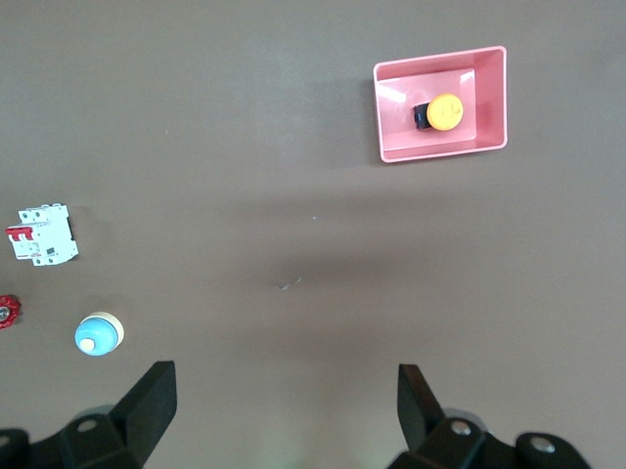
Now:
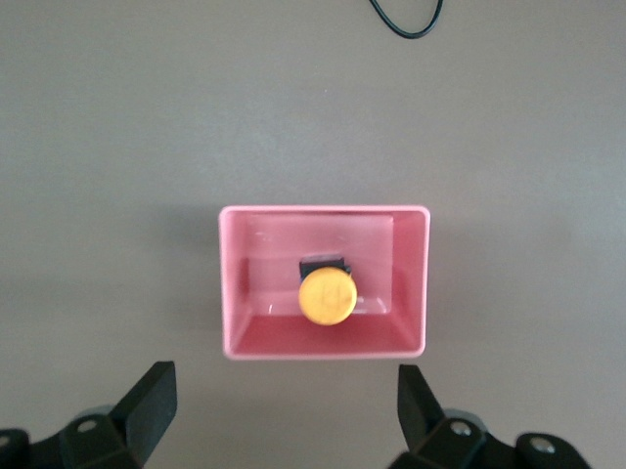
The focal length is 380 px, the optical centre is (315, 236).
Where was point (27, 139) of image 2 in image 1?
[227, 49]
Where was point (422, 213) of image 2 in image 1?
[501, 50]
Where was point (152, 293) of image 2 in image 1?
[316, 144]
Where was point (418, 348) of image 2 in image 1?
[502, 142]
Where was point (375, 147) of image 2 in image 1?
[458, 18]
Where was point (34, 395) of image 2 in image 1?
[248, 222]
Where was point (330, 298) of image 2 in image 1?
[447, 111]
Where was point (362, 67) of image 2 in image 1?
out of view
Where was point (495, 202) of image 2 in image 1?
[548, 46]
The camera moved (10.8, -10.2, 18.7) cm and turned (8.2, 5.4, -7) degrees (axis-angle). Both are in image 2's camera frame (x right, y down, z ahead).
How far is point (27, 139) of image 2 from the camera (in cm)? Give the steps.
Match in image 1: (227, 49)
Lens distortion: small
Corrected for the turn = (227, 49) rotated by (-8.2, -5.4, 7) degrees = (214, 98)
Disparity in x = 214 − 27 = 187 px
Pixels from centre = 214 − 315 = -101 px
Depth = (focal length × move right − pixels from centre × move ahead) / disparity = (380 × 10.8 − (-101) × 18.7) / 187 = (4104 − (-1888.7)) / 187 = 5992.7 / 187 = 32.0 cm
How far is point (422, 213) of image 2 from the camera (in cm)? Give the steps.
Match in image 1: (501, 50)
Lens distortion: small
Corrected for the turn = (501, 50) rotated by (-8.2, -5.4, 7) degrees = (466, 139)
Disparity in y = 139 − 213 = -74 px
Pixels from centre = 139 − 236 = -97 px
Depth = (focal length × move down − pixels from centre × move ahead) / disparity = (380 × (-10.2) − (-97) × 18.7) / (-74) = (-3876 − (-1813.9)) / (-74) = -2062.1 / (-74) = 27.9 cm
